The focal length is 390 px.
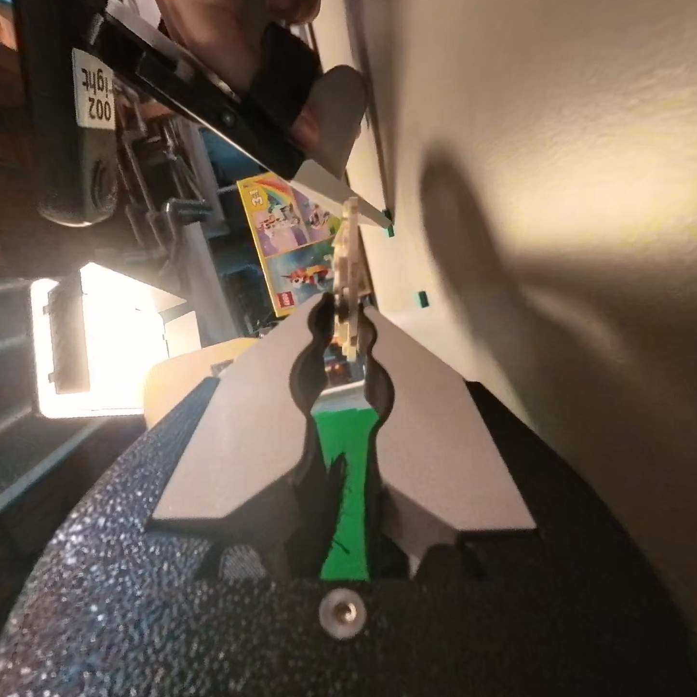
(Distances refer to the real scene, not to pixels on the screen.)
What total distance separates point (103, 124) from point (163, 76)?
0.064 m

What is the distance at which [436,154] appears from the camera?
0.112 m

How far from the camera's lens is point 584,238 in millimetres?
56

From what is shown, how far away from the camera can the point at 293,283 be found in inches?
21.47

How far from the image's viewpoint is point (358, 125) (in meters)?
0.190

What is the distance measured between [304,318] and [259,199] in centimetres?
45.9

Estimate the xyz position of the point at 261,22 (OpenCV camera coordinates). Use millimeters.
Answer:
(-39, -142, 166)

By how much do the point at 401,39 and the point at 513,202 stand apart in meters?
0.081

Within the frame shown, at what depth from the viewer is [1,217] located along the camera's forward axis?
3.134 metres

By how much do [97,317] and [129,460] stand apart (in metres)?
0.577

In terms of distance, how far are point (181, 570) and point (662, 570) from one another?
71mm

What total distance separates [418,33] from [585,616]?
13.0 centimetres

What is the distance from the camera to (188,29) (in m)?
0.150

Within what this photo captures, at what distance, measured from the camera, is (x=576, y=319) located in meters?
0.064

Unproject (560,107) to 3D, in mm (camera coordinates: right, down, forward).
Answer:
(29, -34, 54)

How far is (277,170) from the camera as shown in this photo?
180 mm

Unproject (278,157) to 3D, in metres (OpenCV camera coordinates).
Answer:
(-0.033, -0.088, 0.176)

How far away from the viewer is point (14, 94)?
10.429 ft
